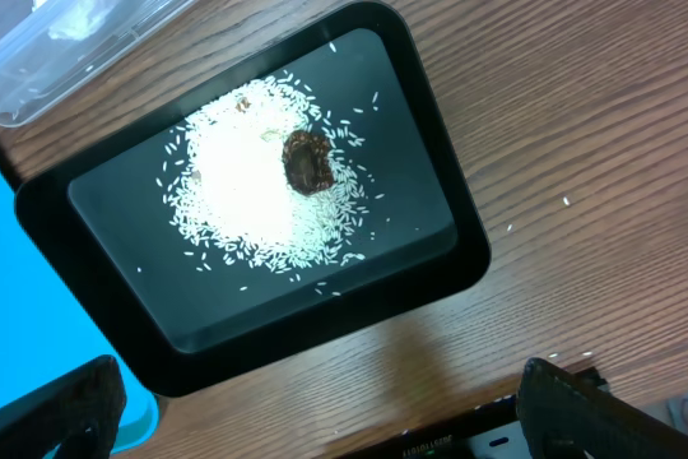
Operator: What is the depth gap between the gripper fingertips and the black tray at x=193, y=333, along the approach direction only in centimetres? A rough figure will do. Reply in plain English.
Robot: 20 cm or so.
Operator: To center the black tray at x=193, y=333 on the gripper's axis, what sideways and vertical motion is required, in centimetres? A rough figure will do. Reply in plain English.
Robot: Move the gripper 11 cm to the left and 15 cm down.
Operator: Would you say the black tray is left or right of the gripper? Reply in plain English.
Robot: Pretty sure it's left.
